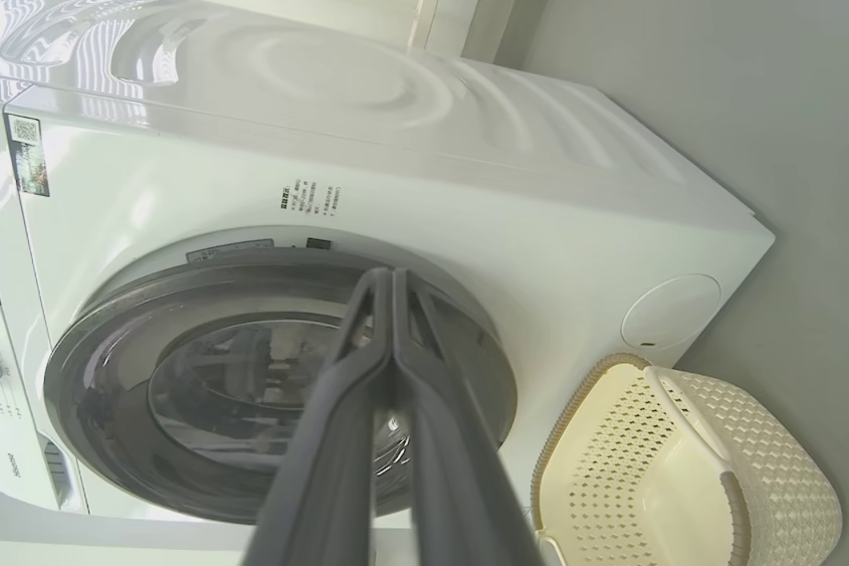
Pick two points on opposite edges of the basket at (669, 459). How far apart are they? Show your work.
Physical size ~ 27.9 cm
Opposite edges: (540, 459), (811, 459)
Apparent size = 811 - 540 = 271 px
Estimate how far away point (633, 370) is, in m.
0.519
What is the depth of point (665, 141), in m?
0.677
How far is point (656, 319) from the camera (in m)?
0.524
